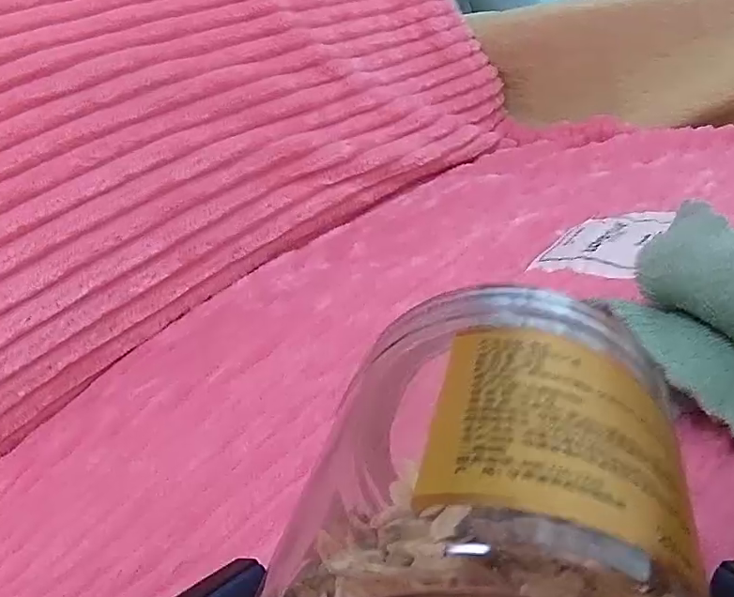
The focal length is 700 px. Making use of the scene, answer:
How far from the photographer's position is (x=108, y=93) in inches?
16.27

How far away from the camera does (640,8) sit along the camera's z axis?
1.900ft

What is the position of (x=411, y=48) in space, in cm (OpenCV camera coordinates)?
(3.5, -24.0, 63.4)

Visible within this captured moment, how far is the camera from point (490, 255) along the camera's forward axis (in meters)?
0.39

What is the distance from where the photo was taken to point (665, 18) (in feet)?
1.86

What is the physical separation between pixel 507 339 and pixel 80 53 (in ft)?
1.26

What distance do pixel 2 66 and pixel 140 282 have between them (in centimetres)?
16.6

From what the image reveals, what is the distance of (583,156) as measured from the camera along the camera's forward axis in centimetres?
55.6

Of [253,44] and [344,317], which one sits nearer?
[344,317]

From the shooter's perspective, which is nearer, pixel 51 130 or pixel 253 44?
pixel 51 130

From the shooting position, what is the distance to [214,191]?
18.20 inches

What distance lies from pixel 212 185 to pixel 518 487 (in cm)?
40.3

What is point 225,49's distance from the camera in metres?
0.48

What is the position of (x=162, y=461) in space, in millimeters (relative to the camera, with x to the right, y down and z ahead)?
(-89, 66, 284)

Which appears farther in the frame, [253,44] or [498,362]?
[253,44]

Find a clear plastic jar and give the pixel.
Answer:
[500, 543]

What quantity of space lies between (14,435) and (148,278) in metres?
0.13

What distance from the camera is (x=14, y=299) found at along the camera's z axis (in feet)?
1.19
